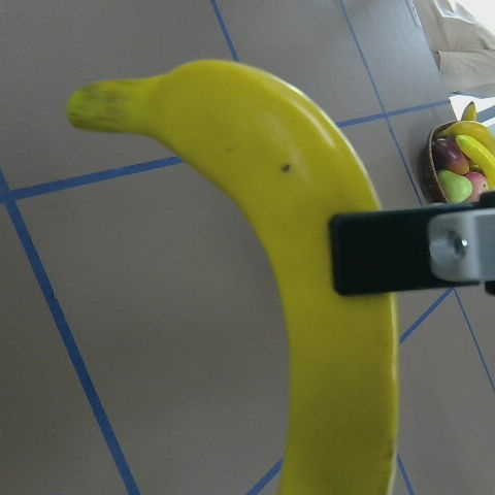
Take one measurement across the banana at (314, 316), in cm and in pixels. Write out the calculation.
True span ≈ 13.5 cm
Endpoints: (175, 70), (394, 457)
Span in pixels = √((394 − 175)² + (457 − 70)²) = 445 px
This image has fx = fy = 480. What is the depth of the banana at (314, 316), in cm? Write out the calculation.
Depth = focal length × true span ÷ span in pixels = 480 × 13.5 ÷ 445 = 14.6 cm
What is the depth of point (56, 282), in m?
0.457
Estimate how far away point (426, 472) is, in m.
0.795
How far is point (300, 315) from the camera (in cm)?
14.2
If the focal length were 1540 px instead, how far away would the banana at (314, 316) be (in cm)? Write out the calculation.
Depth = focal length × true span ÷ span in pixels = 1540 × 13.5 ÷ 445 = 46.7 cm
